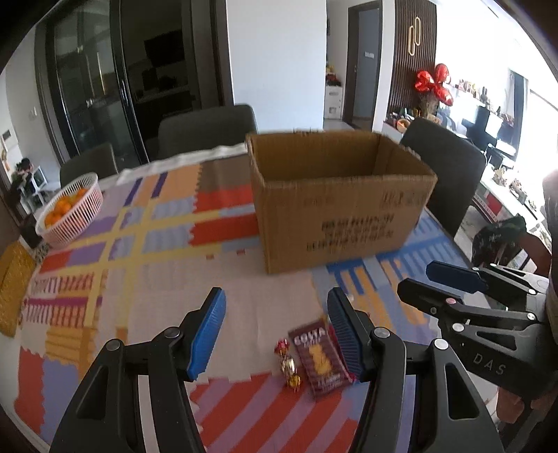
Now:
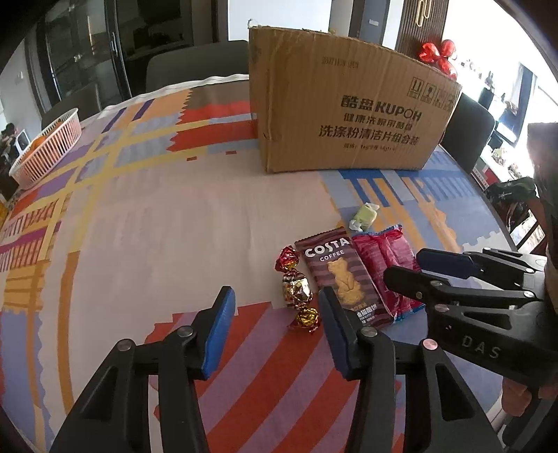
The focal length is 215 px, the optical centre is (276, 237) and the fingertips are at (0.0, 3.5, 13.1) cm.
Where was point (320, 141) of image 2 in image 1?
[308, 253]
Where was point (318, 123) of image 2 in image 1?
[305, 243]
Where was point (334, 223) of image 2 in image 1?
[317, 315]
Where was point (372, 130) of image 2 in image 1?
[350, 238]
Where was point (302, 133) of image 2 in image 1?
[293, 251]
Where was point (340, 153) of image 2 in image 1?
[325, 255]
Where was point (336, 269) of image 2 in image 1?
[314, 351]
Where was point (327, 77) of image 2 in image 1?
[309, 213]
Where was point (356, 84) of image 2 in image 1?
[333, 212]
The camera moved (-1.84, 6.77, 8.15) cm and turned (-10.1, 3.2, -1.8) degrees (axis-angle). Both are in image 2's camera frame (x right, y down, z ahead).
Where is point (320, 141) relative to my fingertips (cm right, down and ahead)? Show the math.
Same point in image 1: (308, 253)
Lens distortion: too large to triangulate
Estimated depth ≈ 19.6 cm
Right of the camera ≈ 4.4 cm
Down from the camera ≈ -9.5 cm
Offset = (right, down, depth) − fingertips = (4.4, -9.5, 19.6) − (0.0, 3.5, 13.1) = (4.4, -13.0, 6.5) cm
Would the fingertips close on that exact spot? no
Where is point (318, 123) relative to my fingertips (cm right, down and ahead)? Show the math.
Same point in image 1: (305, 243)
Lens distortion: too large to triangulate
Estimated depth ≈ 17.6 cm
Right of the camera ≈ 3.9 cm
Down from the camera ≈ -10.5 cm
Offset = (right, down, depth) − fingertips = (3.9, -10.5, 17.6) − (0.0, 3.5, 13.1) = (3.9, -14.0, 4.5) cm
Would the fingertips close on that exact spot? no
